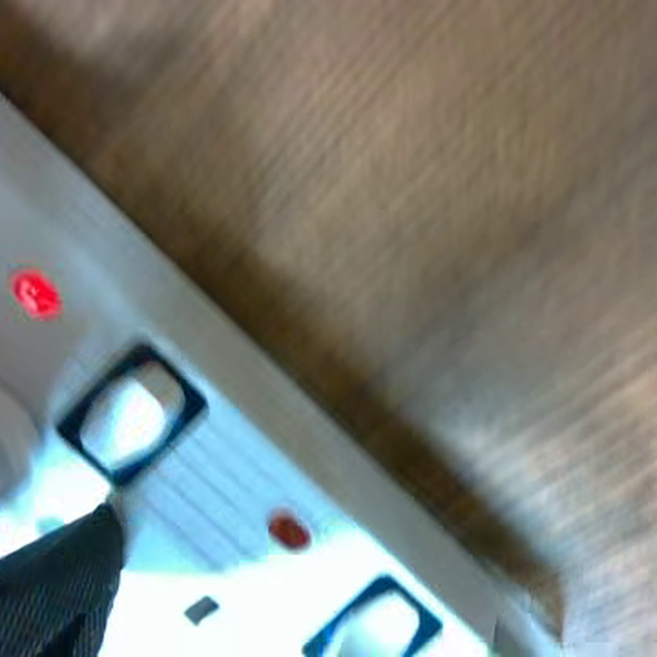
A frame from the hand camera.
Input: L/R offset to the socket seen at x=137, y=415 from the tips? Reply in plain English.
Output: Laterally, the socket seen at x=137, y=415 lies away from the gripper tips by 4.1 centimetres left.
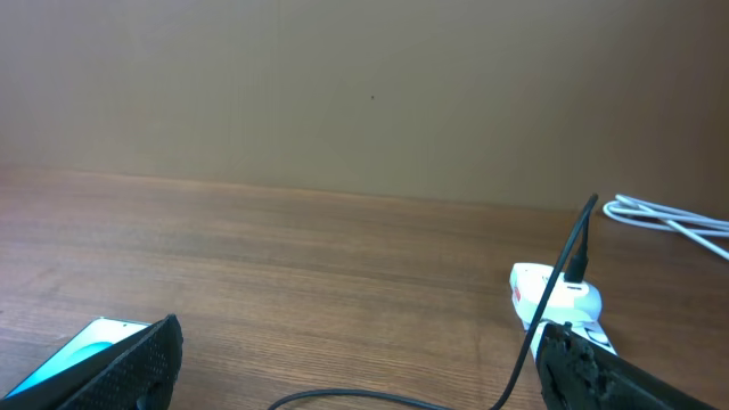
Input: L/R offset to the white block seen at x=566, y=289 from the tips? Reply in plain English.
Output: Laterally, the white block seen at x=566, y=289 lies away from the gripper tips by 18.2 centimetres right.
